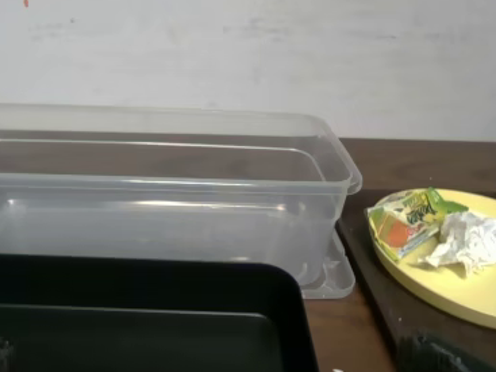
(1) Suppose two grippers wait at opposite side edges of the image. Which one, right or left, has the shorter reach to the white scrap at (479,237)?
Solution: right
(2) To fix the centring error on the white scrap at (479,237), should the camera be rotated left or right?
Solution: right
